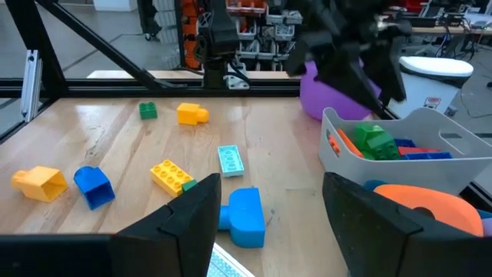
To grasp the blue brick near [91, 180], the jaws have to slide left.
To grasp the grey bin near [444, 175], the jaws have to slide right.
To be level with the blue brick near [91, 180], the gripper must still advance eighteen centimetres.
